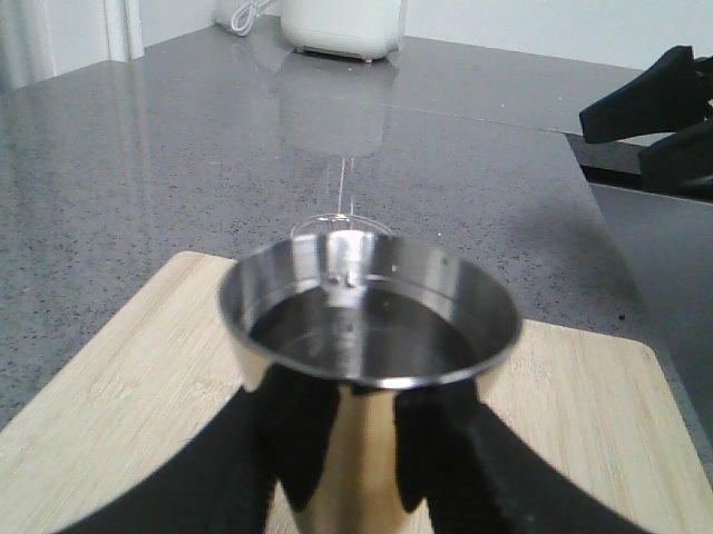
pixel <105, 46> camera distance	742 millimeters
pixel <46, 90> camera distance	613 millimeters
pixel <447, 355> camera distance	104 millimeters
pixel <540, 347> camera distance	293 millimeters
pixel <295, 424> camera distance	76 millimeters
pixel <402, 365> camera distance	108 millimeters
